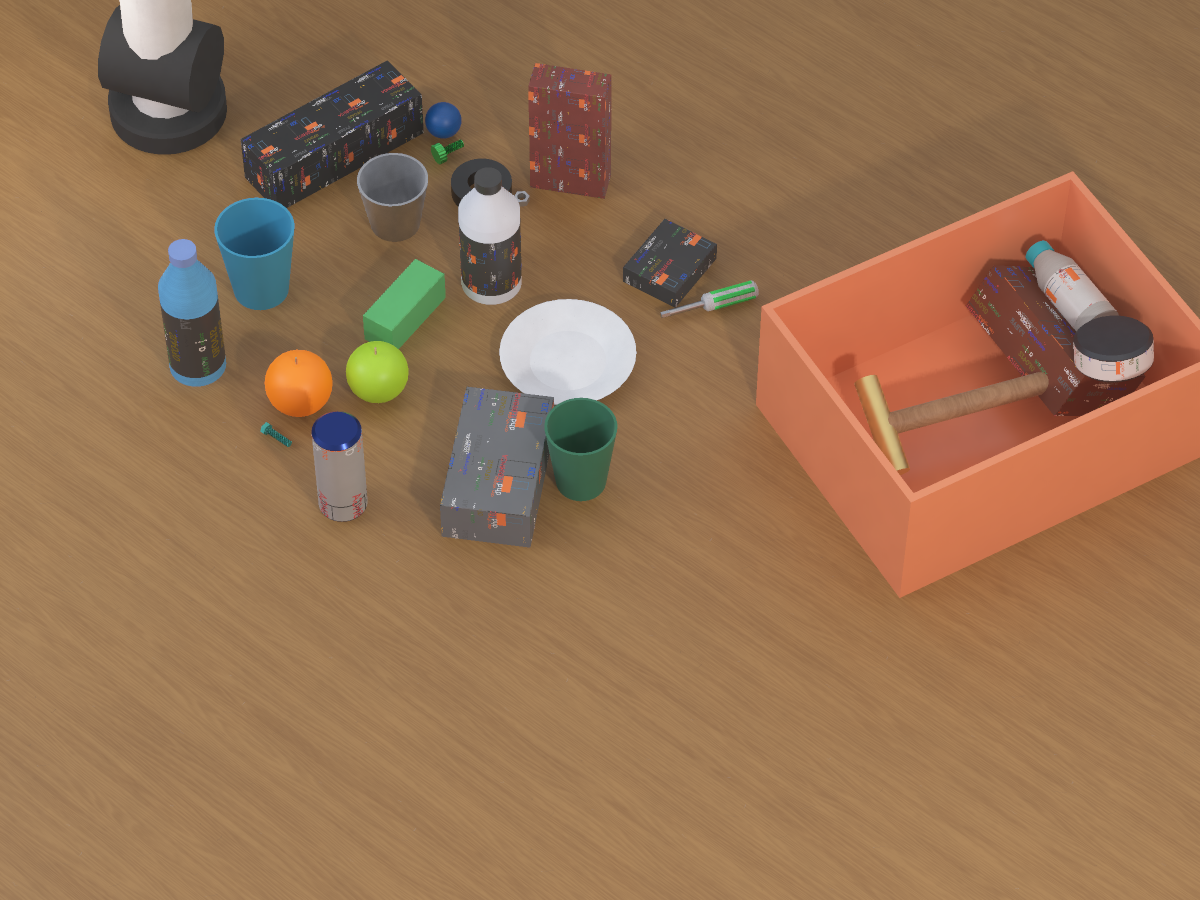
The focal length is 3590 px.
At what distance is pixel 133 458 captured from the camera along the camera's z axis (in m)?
3.938

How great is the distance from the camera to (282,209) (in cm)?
402.1

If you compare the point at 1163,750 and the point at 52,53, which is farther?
the point at 52,53

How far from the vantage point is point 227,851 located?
143.05 inches

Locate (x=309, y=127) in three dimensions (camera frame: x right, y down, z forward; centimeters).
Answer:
(-33.5, -37.2, 414.6)

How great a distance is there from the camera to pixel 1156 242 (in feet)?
13.554

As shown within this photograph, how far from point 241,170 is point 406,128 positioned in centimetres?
19.9

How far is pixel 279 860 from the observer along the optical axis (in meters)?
3.627

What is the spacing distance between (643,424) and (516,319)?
19.6 centimetres

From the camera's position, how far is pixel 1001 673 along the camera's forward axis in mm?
3767

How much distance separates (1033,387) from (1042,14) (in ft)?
2.117

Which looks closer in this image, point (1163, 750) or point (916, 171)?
point (1163, 750)

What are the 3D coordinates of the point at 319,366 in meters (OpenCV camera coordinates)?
(-0.307, -0.092, 3.938)

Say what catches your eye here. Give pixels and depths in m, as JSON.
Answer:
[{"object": "can", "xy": [1113, 349], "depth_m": 3.838}]

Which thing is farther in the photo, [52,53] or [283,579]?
[52,53]

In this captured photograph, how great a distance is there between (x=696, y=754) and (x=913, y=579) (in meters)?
0.311

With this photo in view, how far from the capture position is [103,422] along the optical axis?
3.968 meters

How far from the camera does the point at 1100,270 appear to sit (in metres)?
3.985
